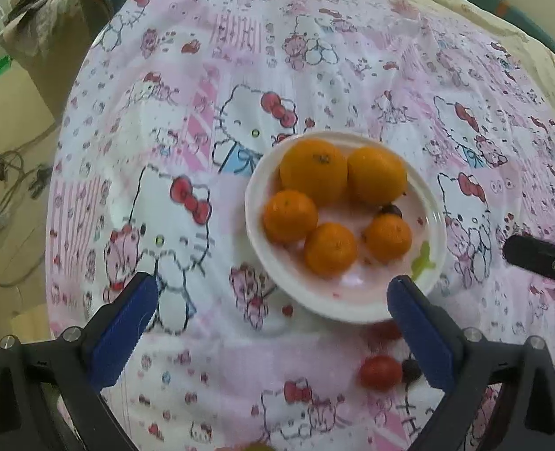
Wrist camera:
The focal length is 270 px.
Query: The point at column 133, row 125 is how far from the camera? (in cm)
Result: 24cm
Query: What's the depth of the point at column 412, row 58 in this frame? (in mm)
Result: 385mm
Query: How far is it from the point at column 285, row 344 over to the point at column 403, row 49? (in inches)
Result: 20in
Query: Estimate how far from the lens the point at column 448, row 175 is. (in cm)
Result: 28cm
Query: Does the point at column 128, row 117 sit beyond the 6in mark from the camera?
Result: yes
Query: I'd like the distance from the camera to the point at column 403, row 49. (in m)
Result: 0.39m
